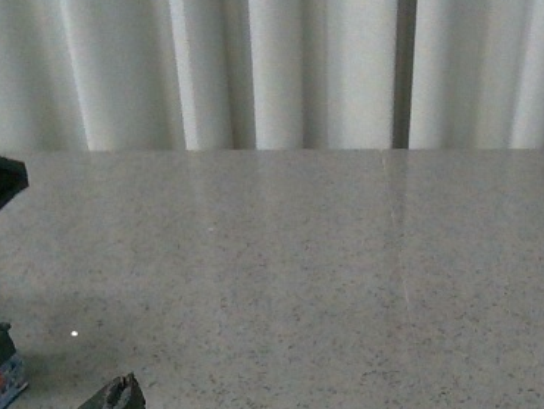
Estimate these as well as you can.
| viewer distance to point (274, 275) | 435 mm |
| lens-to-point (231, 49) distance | 685 mm |
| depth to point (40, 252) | 485 mm |
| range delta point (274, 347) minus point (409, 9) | -289 mm |
